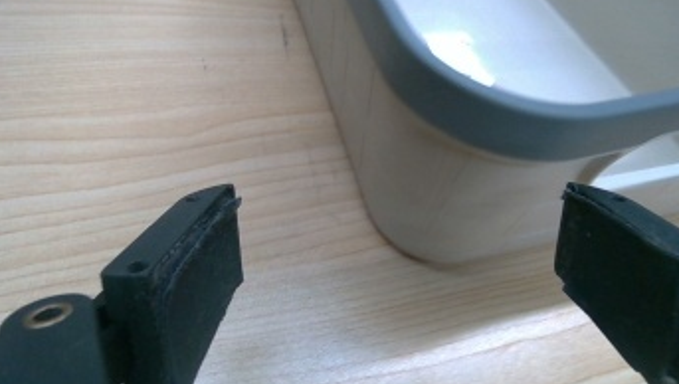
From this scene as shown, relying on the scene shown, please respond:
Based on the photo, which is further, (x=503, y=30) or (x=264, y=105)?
(x=503, y=30)

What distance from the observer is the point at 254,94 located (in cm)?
21.1

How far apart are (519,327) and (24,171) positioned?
0.650 ft

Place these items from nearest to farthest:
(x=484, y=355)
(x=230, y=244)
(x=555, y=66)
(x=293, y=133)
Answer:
(x=230, y=244) → (x=484, y=355) → (x=293, y=133) → (x=555, y=66)

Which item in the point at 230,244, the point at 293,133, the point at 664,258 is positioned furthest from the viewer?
the point at 293,133

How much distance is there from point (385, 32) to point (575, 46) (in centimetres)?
21.8

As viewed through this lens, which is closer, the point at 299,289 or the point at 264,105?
the point at 299,289

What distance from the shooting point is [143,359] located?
6.7 cm

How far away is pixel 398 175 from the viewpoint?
0.136 m

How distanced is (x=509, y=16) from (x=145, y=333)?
287mm

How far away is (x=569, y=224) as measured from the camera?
9.2cm

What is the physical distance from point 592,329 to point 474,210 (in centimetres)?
7.5

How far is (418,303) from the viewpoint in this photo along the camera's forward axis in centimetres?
15.7

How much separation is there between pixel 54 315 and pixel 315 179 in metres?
0.127

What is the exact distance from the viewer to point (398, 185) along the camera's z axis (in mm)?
139

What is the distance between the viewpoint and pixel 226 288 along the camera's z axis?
9.1 cm

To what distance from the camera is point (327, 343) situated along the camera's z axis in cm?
14.6

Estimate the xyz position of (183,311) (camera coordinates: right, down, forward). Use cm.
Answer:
(-2.6, 2.0, 7.2)

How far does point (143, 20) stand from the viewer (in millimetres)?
234

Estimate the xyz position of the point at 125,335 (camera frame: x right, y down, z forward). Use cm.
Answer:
(-3.2, 2.2, 6.6)

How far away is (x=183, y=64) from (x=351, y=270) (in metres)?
0.137

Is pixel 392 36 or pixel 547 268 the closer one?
pixel 392 36

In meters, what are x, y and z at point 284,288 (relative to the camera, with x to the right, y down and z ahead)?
(-0.020, 0.034, 0.155)
